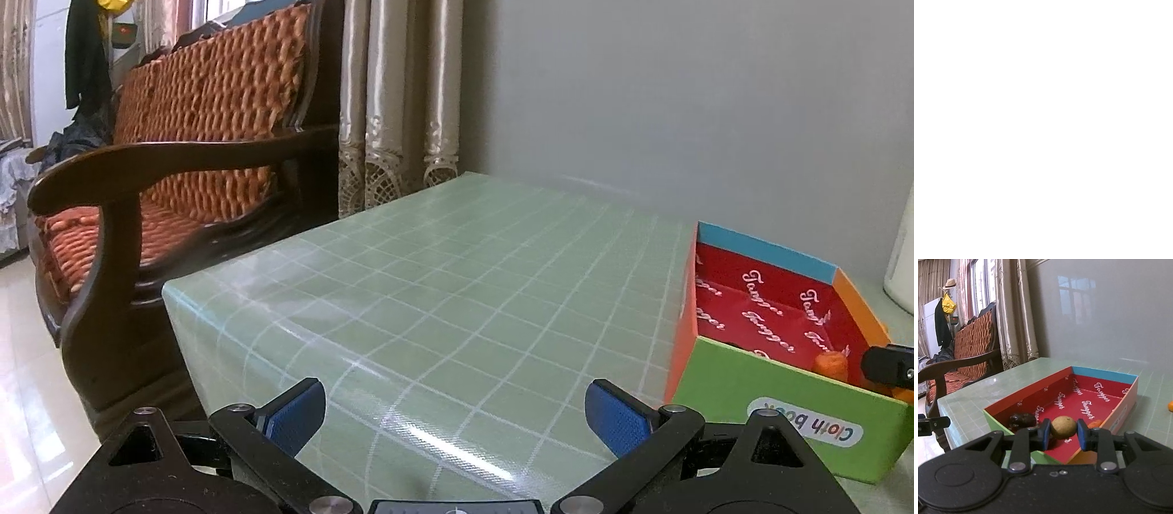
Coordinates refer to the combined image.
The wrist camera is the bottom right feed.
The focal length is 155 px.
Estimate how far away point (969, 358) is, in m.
0.705
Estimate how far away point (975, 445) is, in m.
0.070
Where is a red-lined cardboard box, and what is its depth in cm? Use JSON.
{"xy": [1088, 408], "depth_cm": 30.2}
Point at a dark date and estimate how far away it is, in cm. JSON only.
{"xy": [1022, 420], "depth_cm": 23.4}
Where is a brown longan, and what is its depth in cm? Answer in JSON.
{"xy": [1064, 427], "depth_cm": 12.3}
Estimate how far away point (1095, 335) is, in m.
0.599
